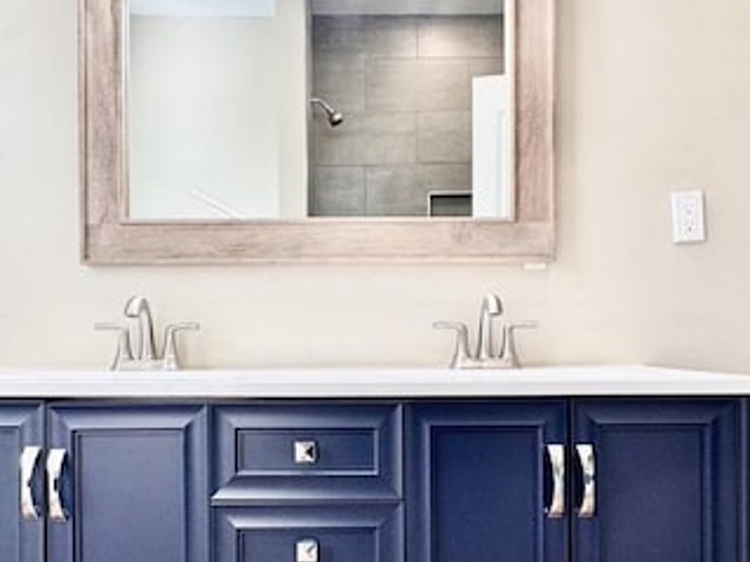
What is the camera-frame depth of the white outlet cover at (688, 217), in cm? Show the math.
Edges: (686, 189), (690, 244)
True span across the line of sight ≈ 12.8 cm
Span in the image = √((690 − 686)² + (244 − 189)²) = 55 px
Focal length ≈ 880 px
Depth = focal length × true span / span in the image = 880 × 12.8 / 55 = 204.8 cm
